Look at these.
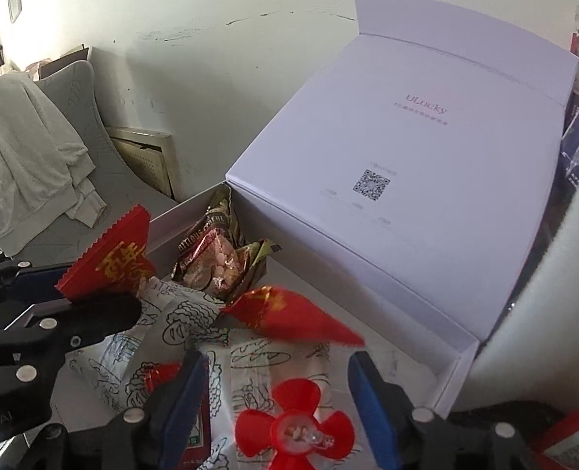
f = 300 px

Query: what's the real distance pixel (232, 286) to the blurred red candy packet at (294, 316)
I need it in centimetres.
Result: Approx. 5.1 cm
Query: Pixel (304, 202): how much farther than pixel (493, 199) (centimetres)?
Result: Approx. 4.7 cm
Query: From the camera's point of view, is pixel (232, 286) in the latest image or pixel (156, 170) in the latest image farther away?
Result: Pixel (156, 170) in the latest image
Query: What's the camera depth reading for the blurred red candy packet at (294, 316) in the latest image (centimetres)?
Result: Approx. 15.1 cm
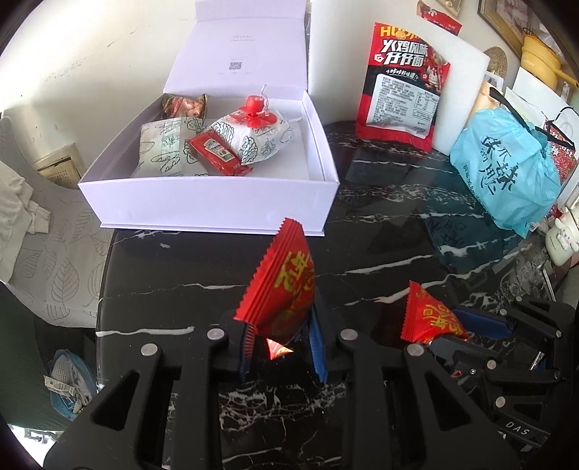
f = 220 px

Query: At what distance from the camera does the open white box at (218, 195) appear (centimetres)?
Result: Approx. 15.2 cm
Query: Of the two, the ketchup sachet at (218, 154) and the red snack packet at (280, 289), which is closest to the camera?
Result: The red snack packet
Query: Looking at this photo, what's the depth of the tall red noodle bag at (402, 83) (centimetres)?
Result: Approx. 24.6 cm
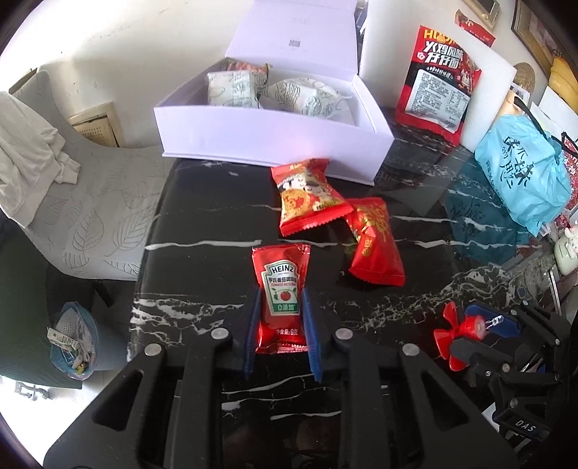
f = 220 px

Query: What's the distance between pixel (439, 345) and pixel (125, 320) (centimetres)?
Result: Approx. 102.8 cm
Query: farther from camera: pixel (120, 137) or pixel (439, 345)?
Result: Pixel (120, 137)
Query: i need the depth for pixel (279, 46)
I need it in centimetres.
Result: Approx. 27.8 cm
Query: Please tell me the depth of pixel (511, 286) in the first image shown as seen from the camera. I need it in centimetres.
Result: Approx. 13.6 cm
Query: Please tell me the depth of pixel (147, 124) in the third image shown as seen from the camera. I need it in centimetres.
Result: Approx. 61.2 cm
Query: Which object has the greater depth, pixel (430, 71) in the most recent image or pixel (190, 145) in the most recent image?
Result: Pixel (430, 71) in the most recent image
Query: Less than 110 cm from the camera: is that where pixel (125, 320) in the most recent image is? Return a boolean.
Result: True
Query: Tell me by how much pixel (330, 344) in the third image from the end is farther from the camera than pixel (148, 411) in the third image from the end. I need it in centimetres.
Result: Approx. 8.4 cm
